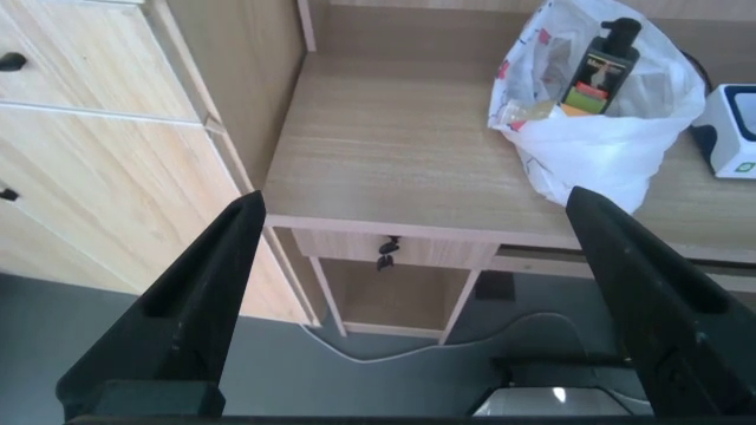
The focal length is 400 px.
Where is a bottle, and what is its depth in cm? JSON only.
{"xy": [610, 58], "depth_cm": 48.1}
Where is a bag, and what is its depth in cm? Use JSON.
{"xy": [597, 152], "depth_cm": 41.5}
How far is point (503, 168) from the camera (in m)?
0.51
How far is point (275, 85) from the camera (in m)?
0.56
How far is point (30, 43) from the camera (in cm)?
35.7
